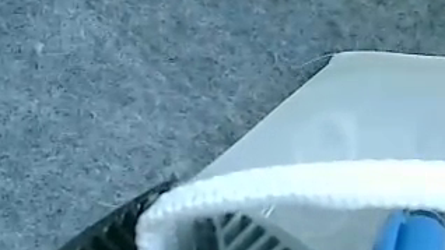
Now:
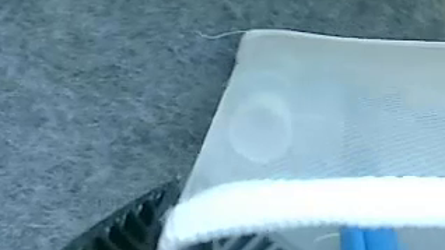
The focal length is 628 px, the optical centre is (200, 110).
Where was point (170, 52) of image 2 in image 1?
[269, 57]
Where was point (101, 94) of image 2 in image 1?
[192, 84]
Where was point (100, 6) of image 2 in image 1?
out of view
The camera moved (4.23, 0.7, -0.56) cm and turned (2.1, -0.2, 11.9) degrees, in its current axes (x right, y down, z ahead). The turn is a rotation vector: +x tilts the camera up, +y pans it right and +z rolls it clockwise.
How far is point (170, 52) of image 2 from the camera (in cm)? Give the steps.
In image 1: (269, 57)
Lens distortion: small
Corrected for the turn = (269, 57) rotated by (-2.1, 0.2, -11.9) degrees = (261, 67)
Parallax in x = 261 - 170 = 91 px
Pixels from centre = 261 - 200 = 61 px
Depth = (focal length × move right - pixels from centre × move ahead) / parallax = (628 × 4.23 - 61 × (-0.56)) / 91 = (2656.44 - (-34.16)) / 91 = 2690.6 / 91 = 29.6 cm
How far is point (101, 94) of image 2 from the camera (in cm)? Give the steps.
In image 1: (192, 84)
Lens distortion: small
Corrected for the turn = (192, 84) rotated by (-2.1, 0.2, -11.9) degrees = (191, 109)
Parallax in x = 191 - 101 = 90 px
Pixels from centre = 191 - 200 = -9 px
Depth = (focal length × move right - pixels from centre × move ahead) / parallax = (628 × 4.23 - (-9) × (-0.56)) / 90 = (2656.44 - 5.04) / 90 = 2651.4 / 90 = 29.5 cm
